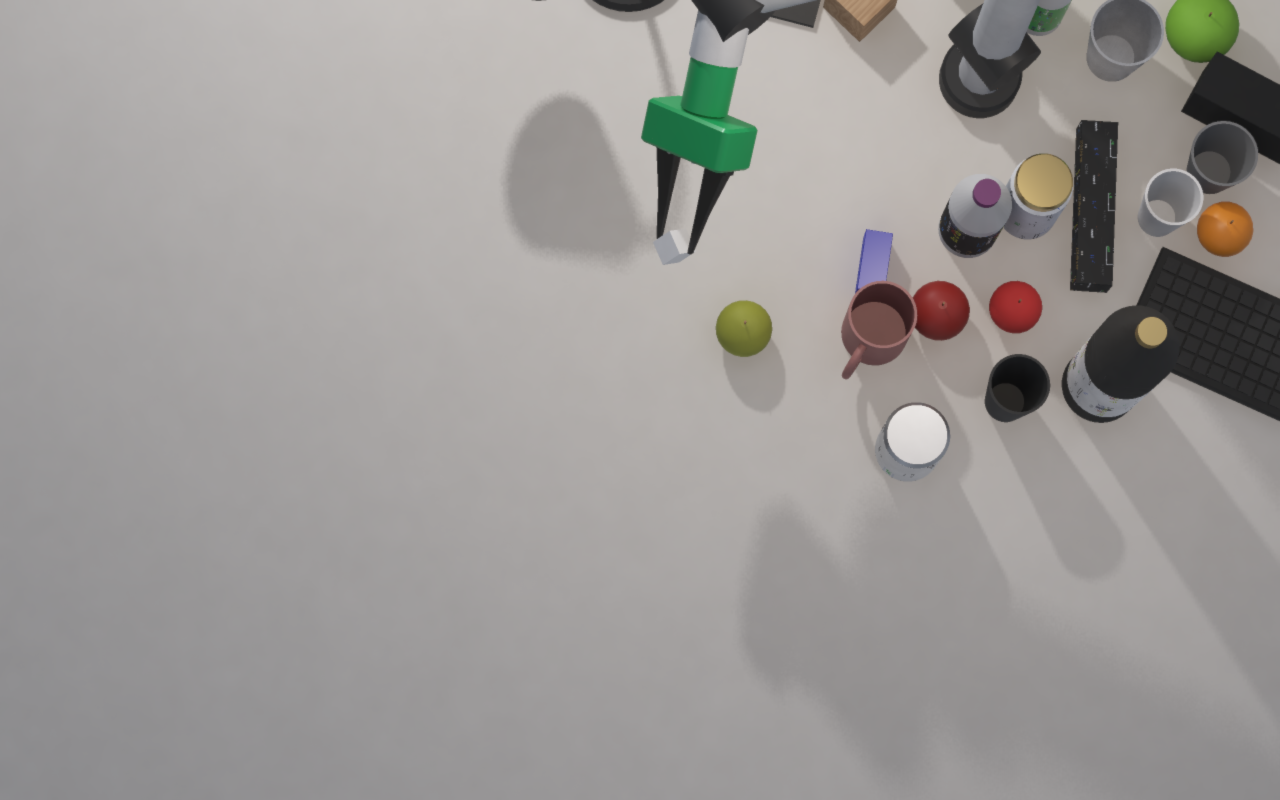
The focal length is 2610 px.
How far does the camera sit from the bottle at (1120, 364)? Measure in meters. approximately 2.74m
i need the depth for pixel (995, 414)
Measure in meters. approximately 2.95m
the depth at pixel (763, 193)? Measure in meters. approximately 3.04m
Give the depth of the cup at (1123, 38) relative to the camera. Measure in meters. approximately 3.06m
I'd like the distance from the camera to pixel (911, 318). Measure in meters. approximately 2.94m
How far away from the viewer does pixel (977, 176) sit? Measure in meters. approximately 2.91m
